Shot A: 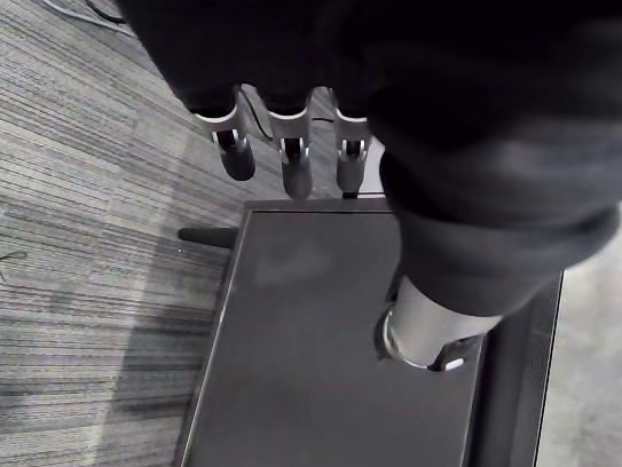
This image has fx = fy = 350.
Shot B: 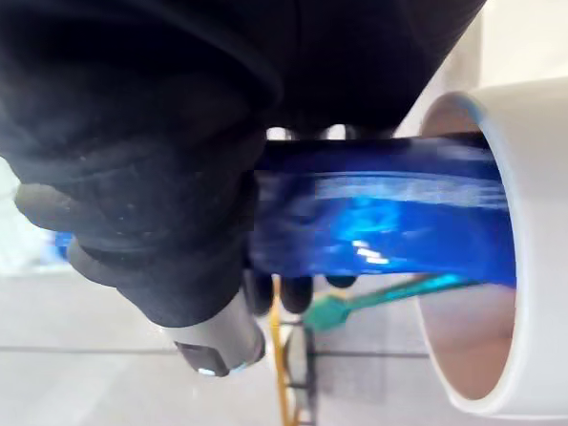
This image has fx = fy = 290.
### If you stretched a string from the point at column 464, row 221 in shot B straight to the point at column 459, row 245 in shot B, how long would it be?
15 millimetres

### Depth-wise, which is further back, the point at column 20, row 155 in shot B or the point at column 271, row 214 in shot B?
the point at column 271, row 214 in shot B

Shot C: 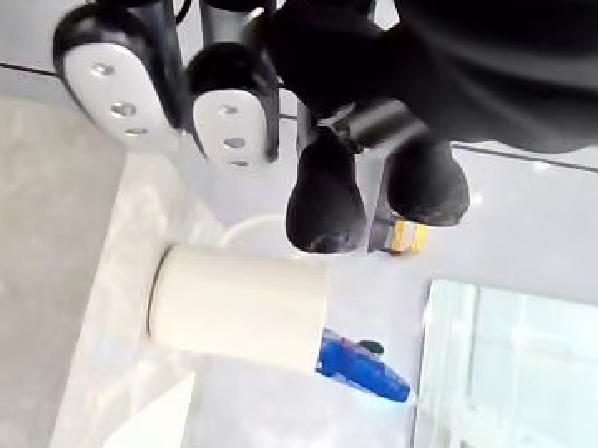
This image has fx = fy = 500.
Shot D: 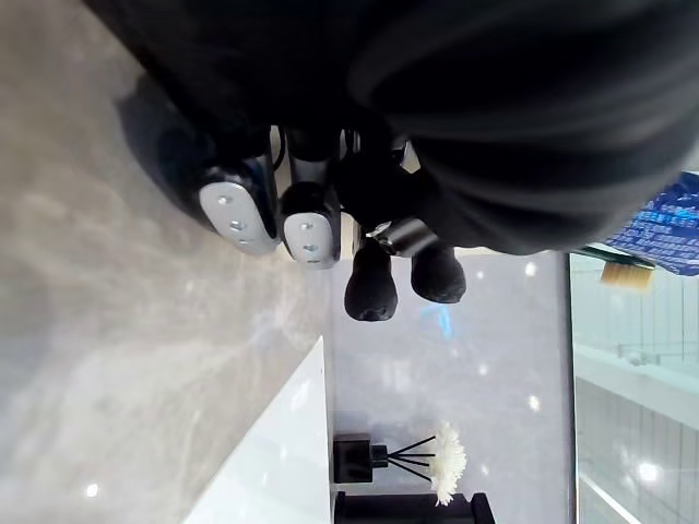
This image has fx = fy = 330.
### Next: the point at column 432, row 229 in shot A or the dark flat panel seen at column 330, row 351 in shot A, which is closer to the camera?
the point at column 432, row 229 in shot A

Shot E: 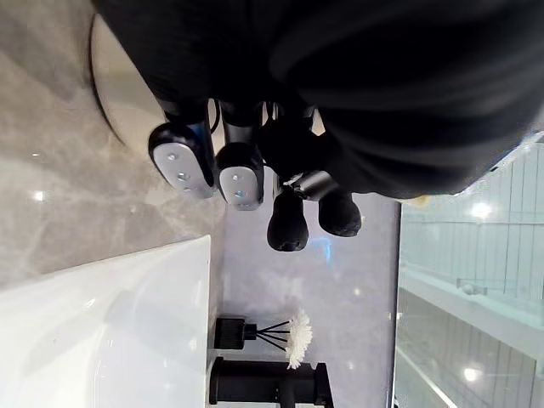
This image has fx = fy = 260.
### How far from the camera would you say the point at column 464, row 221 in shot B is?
96 millimetres

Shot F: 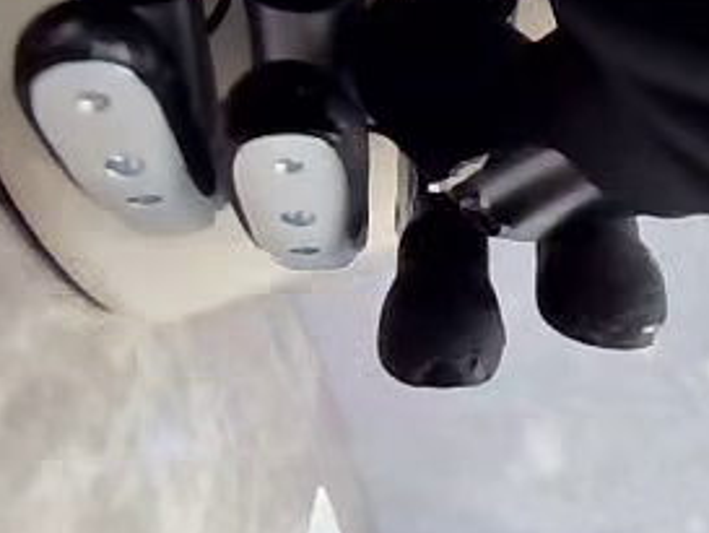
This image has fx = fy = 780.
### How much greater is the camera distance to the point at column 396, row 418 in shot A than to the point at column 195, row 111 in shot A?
148 millimetres

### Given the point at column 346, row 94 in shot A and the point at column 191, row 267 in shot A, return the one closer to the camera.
the point at column 346, row 94 in shot A

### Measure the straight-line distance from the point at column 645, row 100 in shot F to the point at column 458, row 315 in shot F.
57 millimetres

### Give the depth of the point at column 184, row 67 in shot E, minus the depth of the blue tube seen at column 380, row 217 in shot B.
-26 millimetres

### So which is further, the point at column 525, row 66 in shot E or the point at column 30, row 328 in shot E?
the point at column 30, row 328 in shot E

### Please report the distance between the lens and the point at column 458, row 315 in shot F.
115 millimetres

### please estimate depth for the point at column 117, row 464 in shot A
534 millimetres

